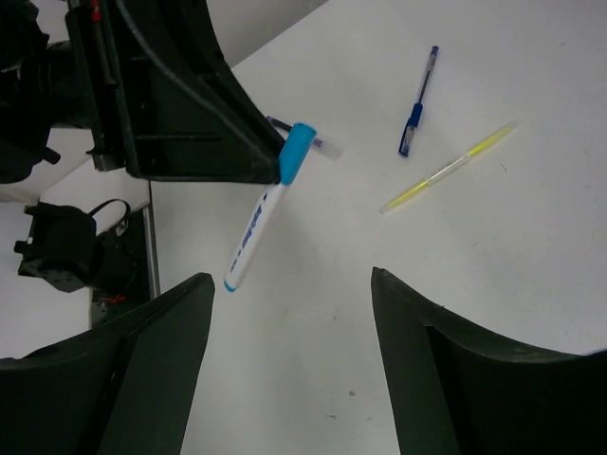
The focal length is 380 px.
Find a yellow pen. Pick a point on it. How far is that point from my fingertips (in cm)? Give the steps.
Where the fingertips would meet: pixel (292, 278), depth ≈ 14.9 cm
Yellow pen: pixel (487, 142), depth ≈ 36.3 cm
Forward = object depth - fingertip depth = 36.3 - 14.9 = 21.4 cm
Right of the fingertips ≈ 18.3 cm
Down from the fingertips ≈ -10.5 cm
Straight-line distance = √(forward² + right² + down²) = √(21.4² + 18.3² + (-10.5)²) = 30.1 cm
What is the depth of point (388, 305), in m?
0.12
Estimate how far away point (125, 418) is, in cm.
7.7
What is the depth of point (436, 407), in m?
0.08
